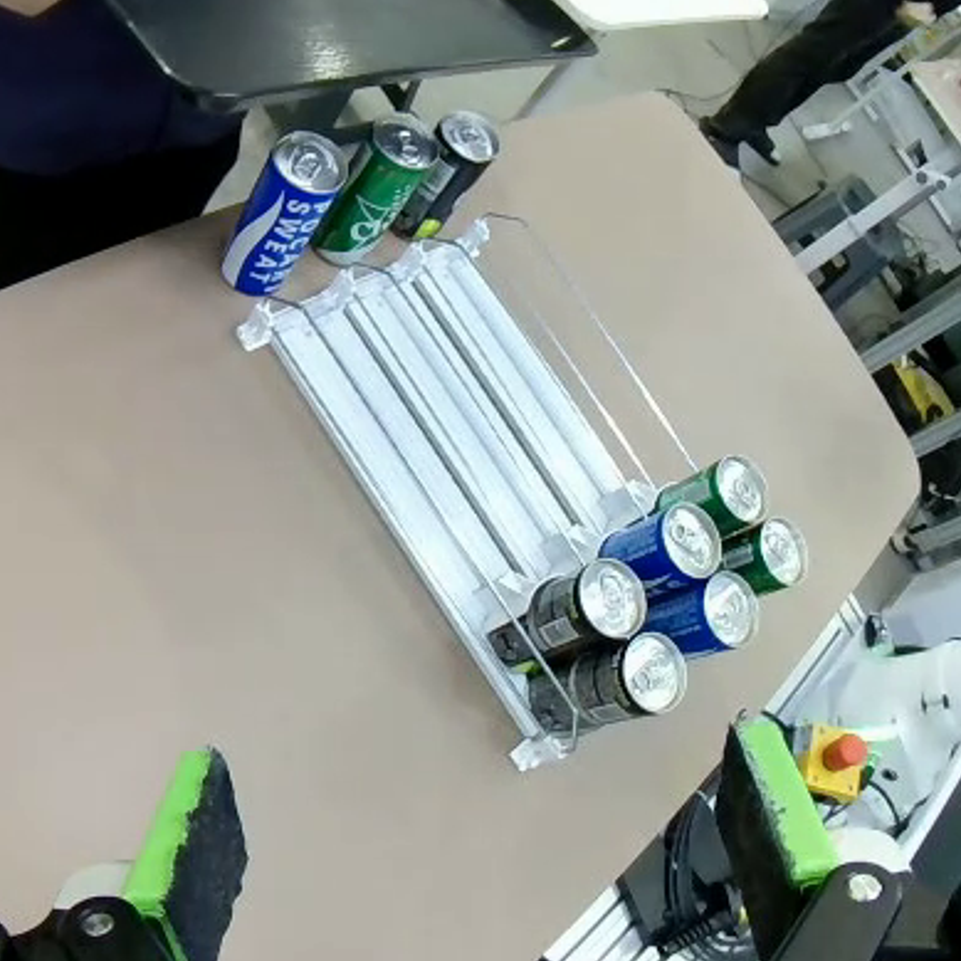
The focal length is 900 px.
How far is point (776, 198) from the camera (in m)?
2.66
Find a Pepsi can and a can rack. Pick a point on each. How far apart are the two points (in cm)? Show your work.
Pepsi can: pixel (712, 616), depth ≈ 55.6 cm
Can rack: pixel (458, 431), depth ≈ 68.3 cm
Gap in the image plane ≈ 20.5 cm
Depth gap = 68.3 − 55.6 = 12.7 cm
Total distance = √(gap in the image plane² + depth gap²) = √(20.5² + 12.7²) = 24.1 cm
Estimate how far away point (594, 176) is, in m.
0.88
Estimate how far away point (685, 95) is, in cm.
266.4
